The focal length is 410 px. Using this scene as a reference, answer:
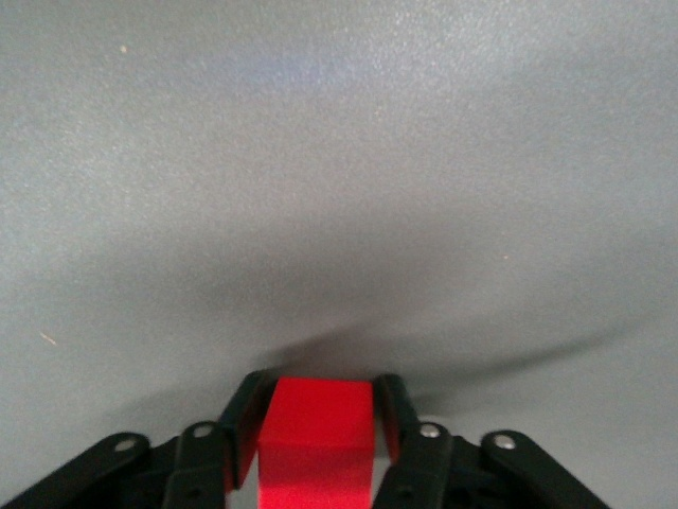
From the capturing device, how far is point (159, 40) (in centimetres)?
12.1

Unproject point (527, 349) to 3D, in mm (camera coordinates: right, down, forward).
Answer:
(65, 33, 143)

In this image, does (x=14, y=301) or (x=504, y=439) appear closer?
(x=504, y=439)

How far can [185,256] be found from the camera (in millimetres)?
137

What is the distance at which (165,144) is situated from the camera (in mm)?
128

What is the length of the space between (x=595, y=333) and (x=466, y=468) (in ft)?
0.238

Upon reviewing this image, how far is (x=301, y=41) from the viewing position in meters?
0.120

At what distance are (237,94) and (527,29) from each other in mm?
87

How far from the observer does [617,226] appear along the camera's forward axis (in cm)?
13.2

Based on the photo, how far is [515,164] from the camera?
12.8 centimetres

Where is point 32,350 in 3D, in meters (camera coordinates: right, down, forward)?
(-0.111, 0.034, 0.146)

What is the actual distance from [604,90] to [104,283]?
172 millimetres

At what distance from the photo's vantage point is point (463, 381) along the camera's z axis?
0.146 meters

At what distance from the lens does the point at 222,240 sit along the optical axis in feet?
0.443

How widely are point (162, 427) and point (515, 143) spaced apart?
159 mm

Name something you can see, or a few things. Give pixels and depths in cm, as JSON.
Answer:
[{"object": "red cube", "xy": [317, 439], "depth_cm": 12.1}]
